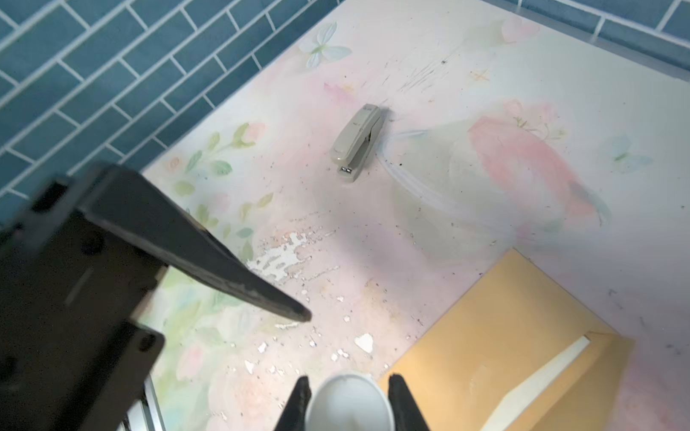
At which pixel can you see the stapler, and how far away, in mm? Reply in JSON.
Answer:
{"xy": [358, 142], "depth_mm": 383}

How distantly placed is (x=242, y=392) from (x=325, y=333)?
11.6 centimetres

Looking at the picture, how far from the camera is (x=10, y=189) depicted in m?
0.49

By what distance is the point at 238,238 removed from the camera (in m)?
0.42

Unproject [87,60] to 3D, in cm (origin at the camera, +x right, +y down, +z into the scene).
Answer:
(-39.8, -22.3, 45.7)

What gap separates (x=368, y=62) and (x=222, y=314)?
43.1 cm

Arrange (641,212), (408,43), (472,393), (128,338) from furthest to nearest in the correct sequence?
(408,43) → (641,212) → (472,393) → (128,338)

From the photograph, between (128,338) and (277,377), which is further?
(277,377)

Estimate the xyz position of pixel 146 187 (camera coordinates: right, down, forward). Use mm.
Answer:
(-68, -9, 99)

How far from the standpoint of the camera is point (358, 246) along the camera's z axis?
36.3 centimetres

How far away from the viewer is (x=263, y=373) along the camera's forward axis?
0.33m

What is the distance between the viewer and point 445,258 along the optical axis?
327mm

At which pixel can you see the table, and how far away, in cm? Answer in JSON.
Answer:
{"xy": [461, 180], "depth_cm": 36.0}

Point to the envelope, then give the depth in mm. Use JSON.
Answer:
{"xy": [506, 335], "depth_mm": 280}

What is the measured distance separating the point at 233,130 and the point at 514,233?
0.46m

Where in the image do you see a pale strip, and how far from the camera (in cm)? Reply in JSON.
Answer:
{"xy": [537, 388], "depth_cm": 25.7}

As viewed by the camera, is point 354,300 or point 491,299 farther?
point 354,300

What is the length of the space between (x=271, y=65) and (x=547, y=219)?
0.52 m

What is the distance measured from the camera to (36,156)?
48.6 centimetres

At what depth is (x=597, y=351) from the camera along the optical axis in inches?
10.08

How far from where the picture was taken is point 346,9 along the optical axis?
57.2cm
